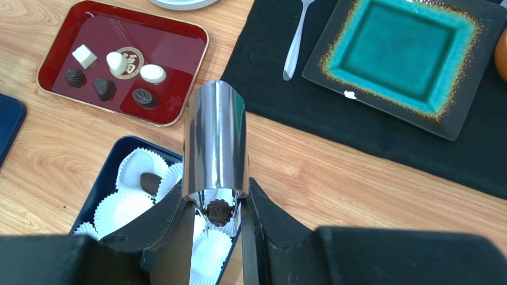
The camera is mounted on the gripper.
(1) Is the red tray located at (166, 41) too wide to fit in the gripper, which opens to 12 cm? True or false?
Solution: true
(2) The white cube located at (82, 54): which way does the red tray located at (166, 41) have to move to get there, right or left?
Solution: left
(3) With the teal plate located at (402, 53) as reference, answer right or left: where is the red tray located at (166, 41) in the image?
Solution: left
